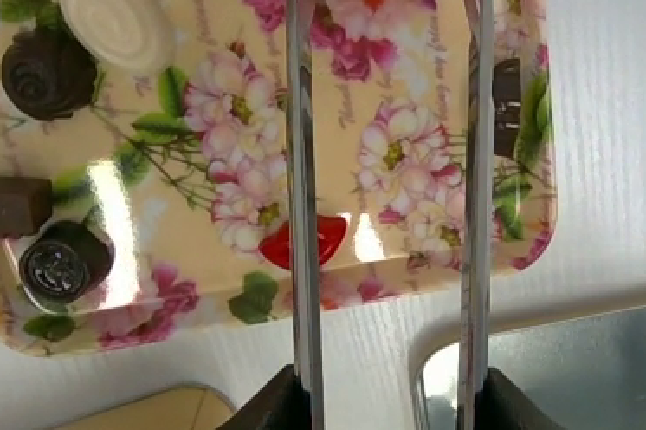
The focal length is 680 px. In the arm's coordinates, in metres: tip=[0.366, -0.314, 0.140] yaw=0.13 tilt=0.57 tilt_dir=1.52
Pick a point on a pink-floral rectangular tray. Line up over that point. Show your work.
Pink-floral rectangular tray: pixel (170, 163)
Spot straight below the gripper: (357, 257)
Error right in the image ≈ -0.067 m
Error up in the image ≈ 0.036 m
Image right, in the arm's axes = (cos(yaw), sin(yaw)) = (cos(0.13), sin(0.13)) = (0.992, 0.130)
Image up, in the arm's axes = (-sin(yaw), cos(yaw)) = (-0.130, 0.992)
Move = error right × image right + error up × image up = -0.067 × (0.992, 0.130) + 0.036 × (-0.130, 0.992) = (-0.071, 0.027) m
Target = tip + move = (0.366, -0.314) + (-0.071, 0.027) = (0.295, -0.287) m
Length of the move = √((-0.071)² + 0.027²) = 0.076 m
Lined up before the move (within 0.02 m)? 0.076 ≥ 0.02, so no
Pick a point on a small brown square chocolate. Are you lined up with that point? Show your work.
Small brown square chocolate: pixel (6, 207)
Spot straight below the gripper: (357, 257)
Error right in the image ≈ -0.118 m
Error up in the image ≈ 0.025 m
Image right, in the arm's axes = (cos(yaw), sin(yaw)) = (cos(0.13), sin(0.13)) = (0.992, 0.130)
Image up, in the arm's axes = (-sin(yaw), cos(yaw)) = (-0.130, 0.992)
Move = error right × image right + error up × image up = -0.118 × (0.992, 0.130) + 0.025 × (-0.130, 0.992) = (-0.120, 0.009) m
Target = tip + move = (0.366, -0.314) + (-0.120, 0.009) = (0.246, -0.305) m
Length of the move = √((-0.120)² + 0.009²) = 0.120 m
Lined up (within 0.02 m)? 0.120 ≥ 0.02, so no
